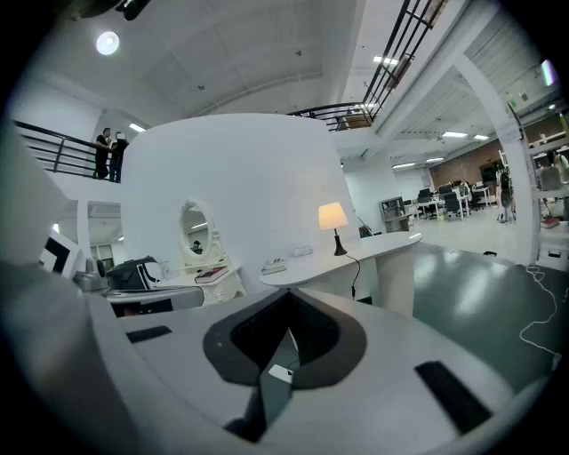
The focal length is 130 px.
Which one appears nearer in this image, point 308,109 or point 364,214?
point 308,109

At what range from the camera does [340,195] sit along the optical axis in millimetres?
1224

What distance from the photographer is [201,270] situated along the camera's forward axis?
1354 mm

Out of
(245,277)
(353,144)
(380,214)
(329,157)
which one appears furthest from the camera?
(380,214)

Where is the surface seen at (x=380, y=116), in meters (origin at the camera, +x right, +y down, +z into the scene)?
(1.984, -2.322, 2.077)

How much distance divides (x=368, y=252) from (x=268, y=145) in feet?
4.465

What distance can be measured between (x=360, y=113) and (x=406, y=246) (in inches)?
150.37

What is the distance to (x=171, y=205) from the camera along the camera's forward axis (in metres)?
1.464

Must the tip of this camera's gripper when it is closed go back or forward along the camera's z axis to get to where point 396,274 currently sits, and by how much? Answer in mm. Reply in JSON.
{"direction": "forward", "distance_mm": 646}

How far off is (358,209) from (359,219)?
1.049 feet

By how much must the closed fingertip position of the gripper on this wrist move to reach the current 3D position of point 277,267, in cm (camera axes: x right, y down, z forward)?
(-6.3, 25.3, 81.5)

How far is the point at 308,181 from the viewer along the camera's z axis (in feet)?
4.140

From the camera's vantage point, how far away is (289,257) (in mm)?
1242

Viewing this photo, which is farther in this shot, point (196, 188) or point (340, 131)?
point (340, 131)

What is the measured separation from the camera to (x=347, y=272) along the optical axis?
1.249 metres

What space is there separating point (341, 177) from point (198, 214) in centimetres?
164.0

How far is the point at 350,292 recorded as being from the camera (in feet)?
4.082

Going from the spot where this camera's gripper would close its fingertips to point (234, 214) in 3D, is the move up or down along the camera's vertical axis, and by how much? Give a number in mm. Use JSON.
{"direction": "up", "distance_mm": 161}

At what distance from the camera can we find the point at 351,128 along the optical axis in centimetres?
265.6

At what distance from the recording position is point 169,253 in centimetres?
144.8

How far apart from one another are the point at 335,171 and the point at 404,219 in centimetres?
363.6

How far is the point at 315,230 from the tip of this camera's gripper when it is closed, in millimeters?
1188

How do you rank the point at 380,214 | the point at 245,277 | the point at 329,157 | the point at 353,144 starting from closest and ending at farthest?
the point at 329,157, the point at 245,277, the point at 353,144, the point at 380,214

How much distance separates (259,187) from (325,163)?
714mm

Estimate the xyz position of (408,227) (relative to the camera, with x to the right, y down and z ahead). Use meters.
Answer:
(3.596, 0.098, 3.210)

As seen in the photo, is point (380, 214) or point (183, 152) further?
point (380, 214)

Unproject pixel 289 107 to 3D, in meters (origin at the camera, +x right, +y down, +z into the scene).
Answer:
(0.056, -4.037, 3.741)
